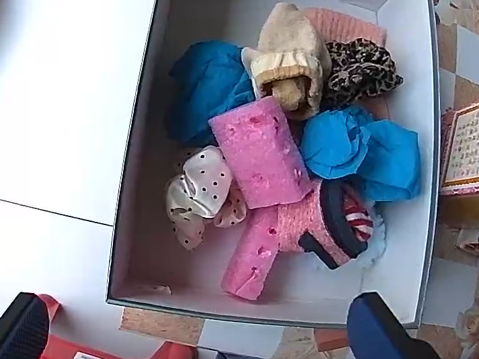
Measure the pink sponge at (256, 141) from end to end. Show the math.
Actual size ≈ 6.7 cm
Edges: (242, 106), (281, 204)
Size in the image = √((281 − 242)² + (204 − 106)²) = 105 px
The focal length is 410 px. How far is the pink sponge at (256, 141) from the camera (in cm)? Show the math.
Distance from the camera = focal length × actual size ÷ size in the image = 410 × 6.7 ÷ 105 = 26.2 cm
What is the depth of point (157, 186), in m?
0.325
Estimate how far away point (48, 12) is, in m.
0.895
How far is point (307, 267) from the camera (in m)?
0.324
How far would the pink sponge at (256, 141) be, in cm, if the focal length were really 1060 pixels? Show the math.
Distance from the camera = focal length × actual size ÷ size in the image = 1060 × 6.7 ÷ 105 = 67.6 cm
